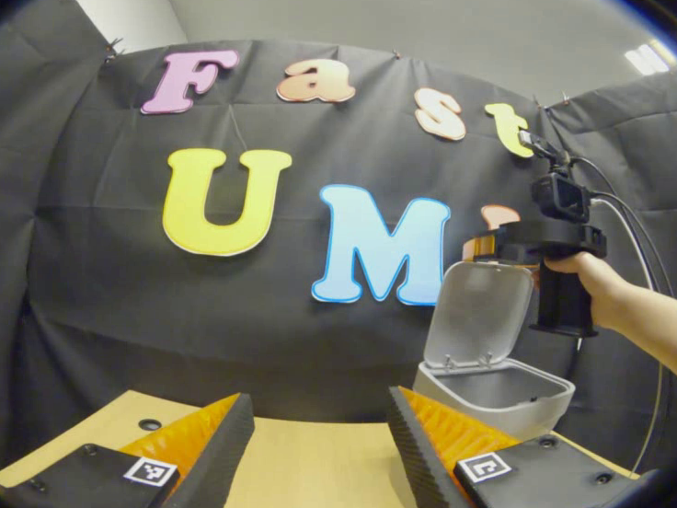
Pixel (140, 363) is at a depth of 25.7 in.
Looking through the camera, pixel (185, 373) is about 26.6 in away.
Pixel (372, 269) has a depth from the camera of 31.3 in.
